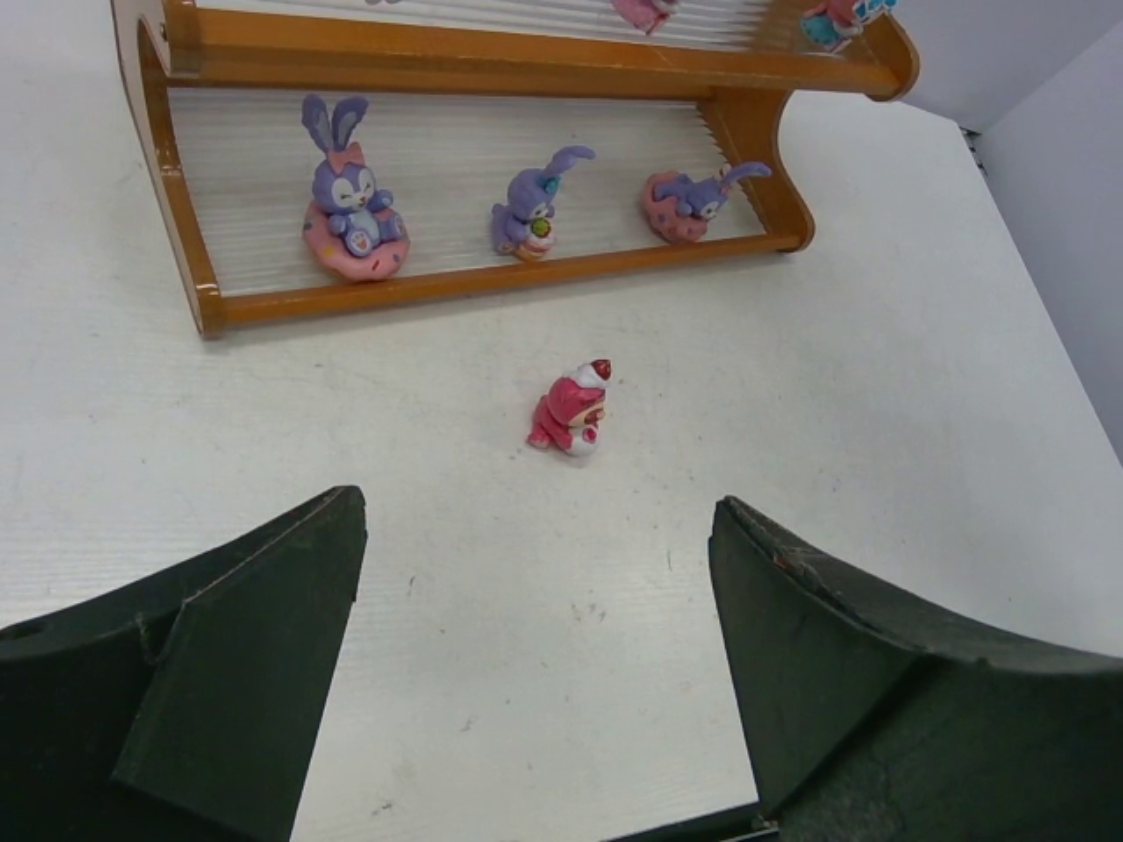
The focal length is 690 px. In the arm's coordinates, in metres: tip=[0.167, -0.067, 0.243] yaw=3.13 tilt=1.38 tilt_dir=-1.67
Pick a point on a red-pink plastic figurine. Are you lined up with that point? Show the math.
Red-pink plastic figurine: at (571, 411)
Where the gripper would land, going straight down: (354, 656)
Offset right in the picture ≈ 0.096 m
Offset up in the picture ≈ 0.138 m
Picture right, in the arm's axes = (cos(yaw), sin(yaw)) = (cos(3.13), sin(3.13)) = (-1.000, 0.012)
Picture up, in the arm's axes = (-sin(yaw), cos(yaw)) = (-0.012, -1.000)
Move = offset right × picture right + offset up × picture up = 0.096 × (-1.000, 0.012) + 0.138 × (-0.012, -1.000) = (-0.098, -0.137) m
Target = tip + move = (0.167, -0.067) + (-0.098, -0.137) = (0.069, -0.204) m
Length of the move = √((-0.098)² + (-0.137)²) = 0.168 m
Lined up (within 0.02 m)? 0.168 ≥ 0.02, so no
